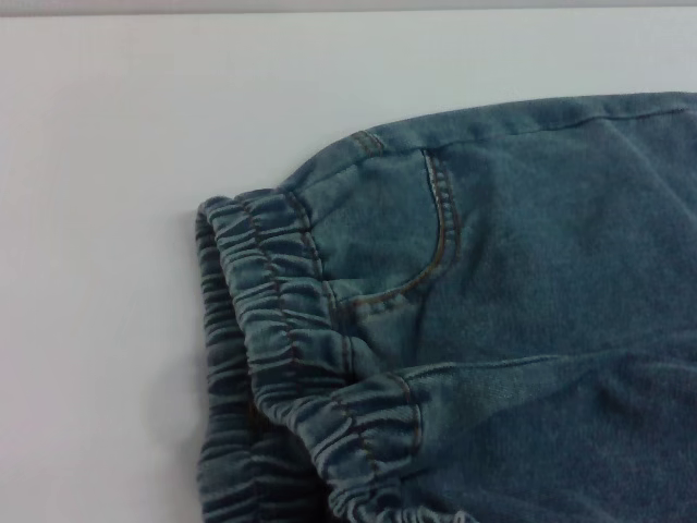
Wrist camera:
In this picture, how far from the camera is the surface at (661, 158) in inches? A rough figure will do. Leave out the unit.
15

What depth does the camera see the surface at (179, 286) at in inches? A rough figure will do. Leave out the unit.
11

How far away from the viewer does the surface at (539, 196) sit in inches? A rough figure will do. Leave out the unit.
13

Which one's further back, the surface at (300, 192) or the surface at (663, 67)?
surface at (663, 67)

